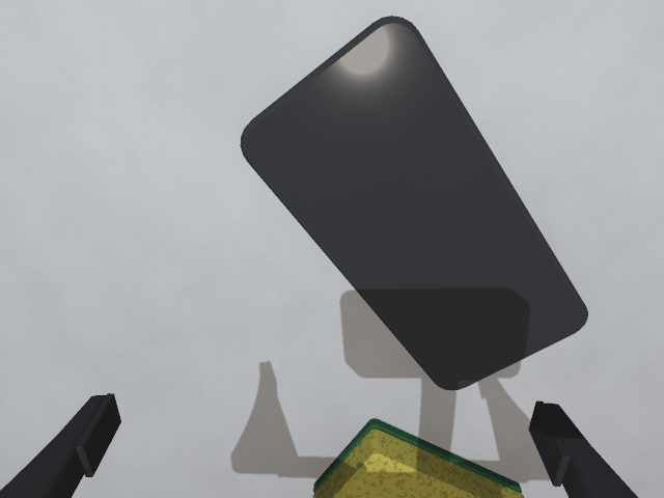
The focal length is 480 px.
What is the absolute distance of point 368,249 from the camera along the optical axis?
19.5 centimetres

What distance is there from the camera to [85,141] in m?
0.19

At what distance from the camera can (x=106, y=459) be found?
0.27 meters

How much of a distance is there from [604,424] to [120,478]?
268 mm

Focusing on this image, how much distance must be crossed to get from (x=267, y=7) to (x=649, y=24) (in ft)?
0.42

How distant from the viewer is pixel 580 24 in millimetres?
163

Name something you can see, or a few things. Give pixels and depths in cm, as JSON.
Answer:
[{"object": "phone", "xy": [414, 208], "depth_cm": 18.6}]

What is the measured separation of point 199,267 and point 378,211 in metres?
0.08

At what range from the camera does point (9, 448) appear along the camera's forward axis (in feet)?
0.88

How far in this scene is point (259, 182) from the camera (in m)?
0.19

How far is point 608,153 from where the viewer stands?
7.19 inches

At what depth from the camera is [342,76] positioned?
0.17m

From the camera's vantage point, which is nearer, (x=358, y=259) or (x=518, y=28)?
(x=518, y=28)

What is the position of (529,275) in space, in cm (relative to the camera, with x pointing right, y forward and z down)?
(8.2, 19.9, 1.1)

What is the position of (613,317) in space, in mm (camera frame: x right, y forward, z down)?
(128, 217, 31)

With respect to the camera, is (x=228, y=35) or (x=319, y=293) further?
(x=319, y=293)

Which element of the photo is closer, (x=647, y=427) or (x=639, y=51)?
(x=639, y=51)

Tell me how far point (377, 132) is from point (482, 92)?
4.1 centimetres
